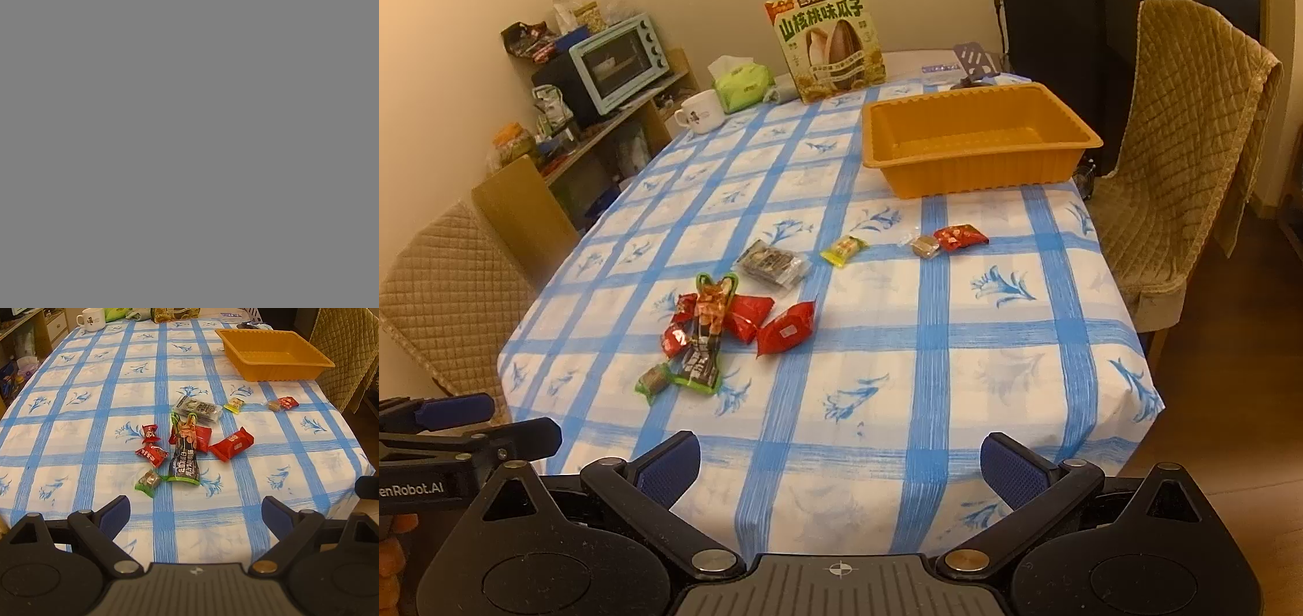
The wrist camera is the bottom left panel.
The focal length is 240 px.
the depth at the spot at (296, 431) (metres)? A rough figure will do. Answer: ~0.43 metres.
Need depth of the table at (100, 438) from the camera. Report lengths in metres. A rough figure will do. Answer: ~0.40 metres.
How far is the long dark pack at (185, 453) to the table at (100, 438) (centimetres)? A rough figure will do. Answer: ~16 centimetres.
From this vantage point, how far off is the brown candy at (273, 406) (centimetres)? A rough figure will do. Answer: ~46 centimetres.
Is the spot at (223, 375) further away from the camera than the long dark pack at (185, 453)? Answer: Yes.
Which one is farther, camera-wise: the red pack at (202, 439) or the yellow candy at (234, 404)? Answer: The yellow candy.
